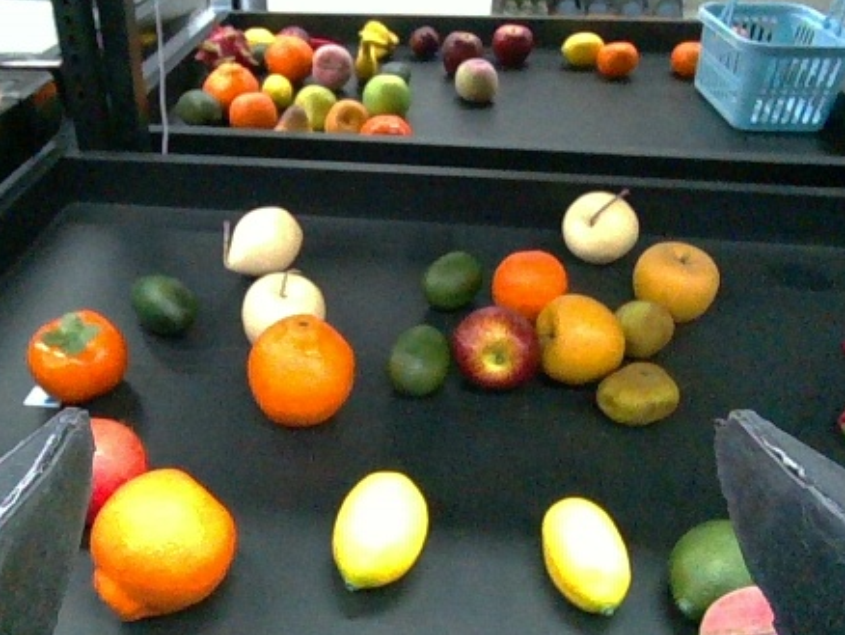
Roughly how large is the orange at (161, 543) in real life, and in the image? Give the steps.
Actual span ≈ 9.9 cm
Edges: (104, 602), (211, 494)
Span in the image = √((211 - 104)² + (602 - 494)²) = 152 px
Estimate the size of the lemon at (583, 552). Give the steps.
Actual span ≈ 8.5 cm
Edges: (558, 502), (613, 612)
Span in the image = √((613 - 558)² + (612 - 502)²) = 123 px
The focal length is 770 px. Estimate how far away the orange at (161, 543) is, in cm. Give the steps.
Depth = focal length × actual span / span in the image = 770 × 9.9 / 152 = 50.2 cm
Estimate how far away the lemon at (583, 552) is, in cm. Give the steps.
Depth = focal length × actual span / span in the image = 770 × 8.5 / 123 = 53.2 cm
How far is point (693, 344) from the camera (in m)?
0.832
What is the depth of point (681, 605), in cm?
53.7
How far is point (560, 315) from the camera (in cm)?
74.7
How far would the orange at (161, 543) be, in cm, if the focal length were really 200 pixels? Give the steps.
Depth = focal length × actual span / span in the image = 200 × 9.9 / 152 = 13.0 cm
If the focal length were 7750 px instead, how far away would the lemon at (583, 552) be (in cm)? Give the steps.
Depth = focal length × actual span / span in the image = 7750 × 8.5 / 123 = 535.6 cm
